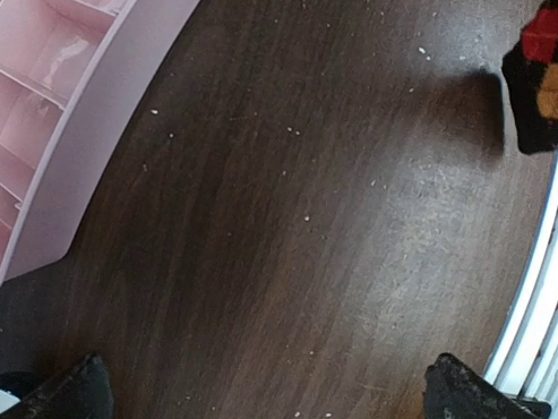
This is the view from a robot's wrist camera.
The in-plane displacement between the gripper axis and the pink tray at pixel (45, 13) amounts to 17.1 cm to the left and 10.7 cm up.
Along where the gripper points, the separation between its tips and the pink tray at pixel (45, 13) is 20.9 cm.
